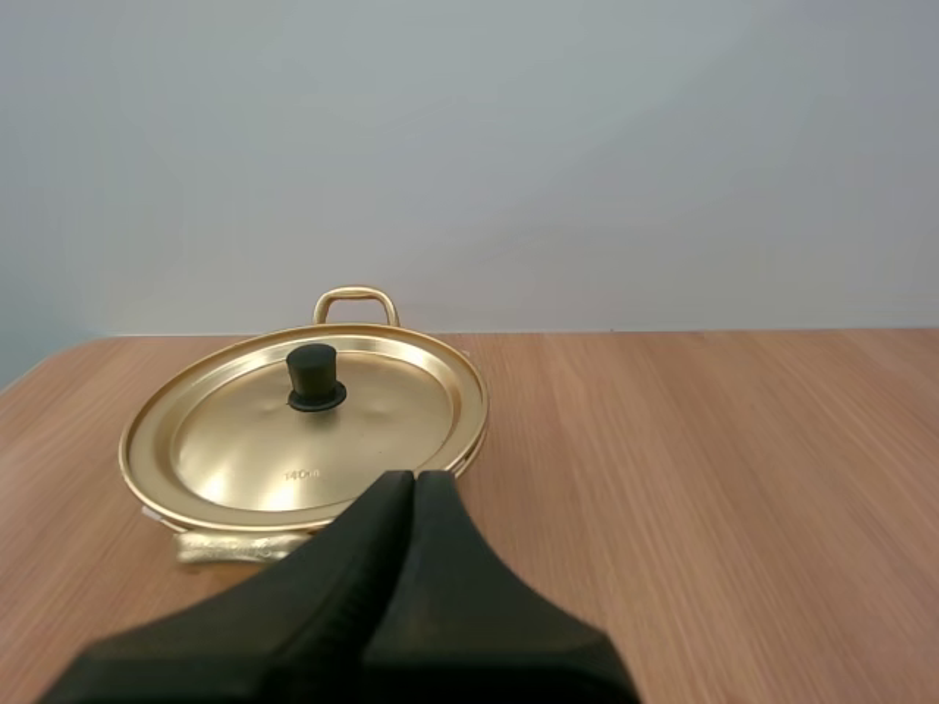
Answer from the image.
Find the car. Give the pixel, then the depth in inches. No car in view, so I can't say.
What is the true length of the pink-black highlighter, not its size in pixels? The camera can't see the pink-black highlighter from here.
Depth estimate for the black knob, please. 10.1 inches or so.
